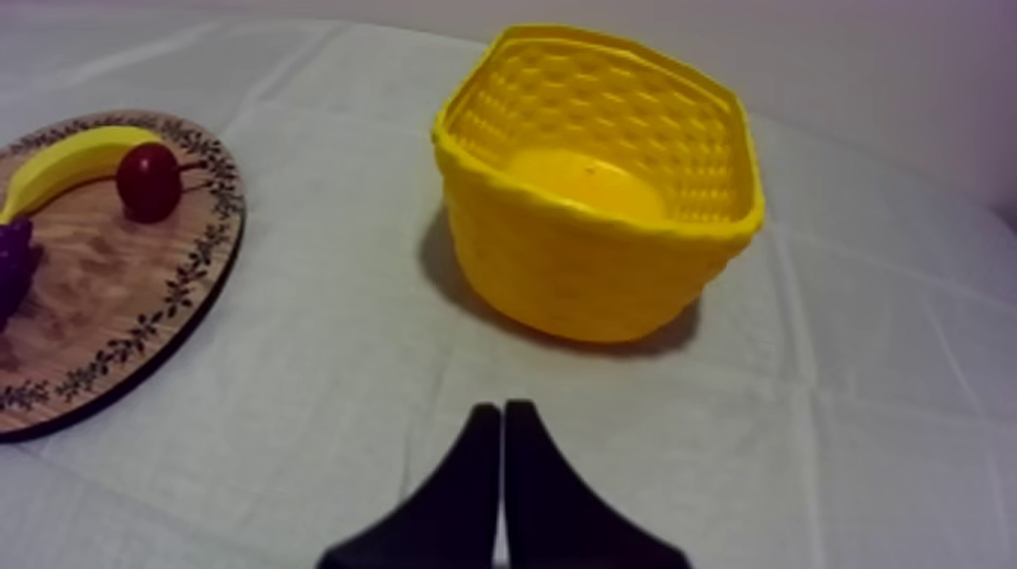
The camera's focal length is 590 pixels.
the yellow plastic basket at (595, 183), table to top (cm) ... 10.7
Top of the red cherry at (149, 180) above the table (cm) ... 4.3
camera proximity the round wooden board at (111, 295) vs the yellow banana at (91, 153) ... round wooden board
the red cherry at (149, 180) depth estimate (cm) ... 32.1
